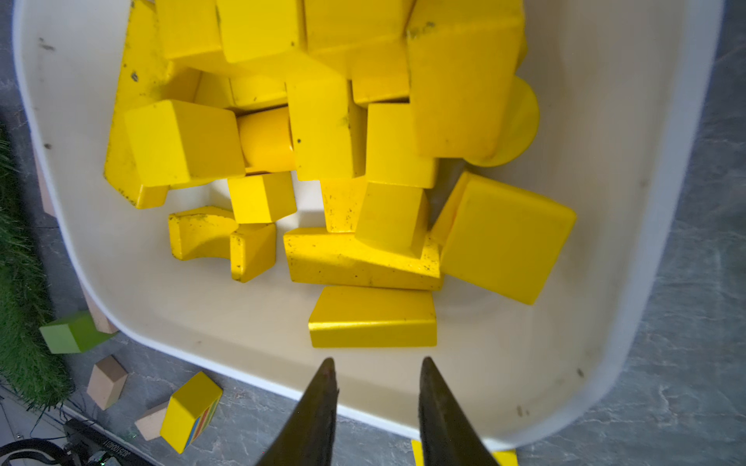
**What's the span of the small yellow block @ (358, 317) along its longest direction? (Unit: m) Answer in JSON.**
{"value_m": 0.060}

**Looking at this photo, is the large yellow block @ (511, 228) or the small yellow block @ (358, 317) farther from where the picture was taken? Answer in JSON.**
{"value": "small yellow block"}

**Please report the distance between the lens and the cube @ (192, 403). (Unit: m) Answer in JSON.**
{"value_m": 0.220}

